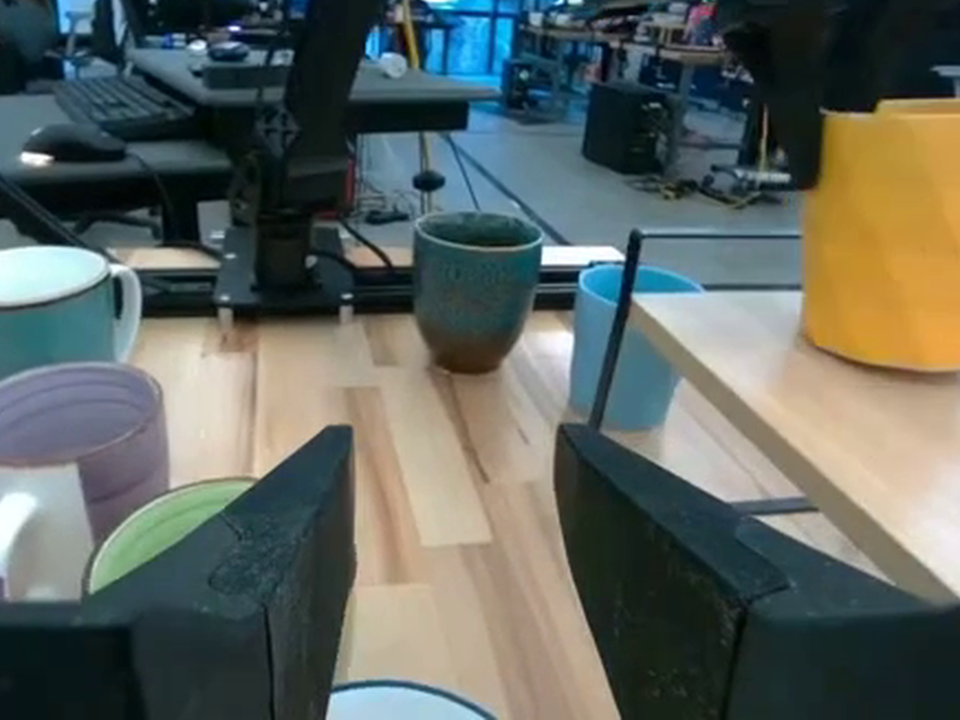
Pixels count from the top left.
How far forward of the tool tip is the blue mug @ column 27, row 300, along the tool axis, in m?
0.263m

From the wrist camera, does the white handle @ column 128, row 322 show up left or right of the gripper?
left

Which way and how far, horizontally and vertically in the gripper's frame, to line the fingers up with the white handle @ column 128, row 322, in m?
0.191m to the left, 0.109m down

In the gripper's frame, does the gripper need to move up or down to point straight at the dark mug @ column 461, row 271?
down

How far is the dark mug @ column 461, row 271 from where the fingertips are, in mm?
420mm

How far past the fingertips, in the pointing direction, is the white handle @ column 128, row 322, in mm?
355mm

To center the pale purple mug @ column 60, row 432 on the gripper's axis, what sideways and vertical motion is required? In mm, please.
175mm to the left, 115mm down

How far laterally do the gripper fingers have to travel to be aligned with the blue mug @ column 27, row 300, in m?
0.206m to the left

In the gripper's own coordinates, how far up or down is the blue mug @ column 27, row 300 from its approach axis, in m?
0.063m down

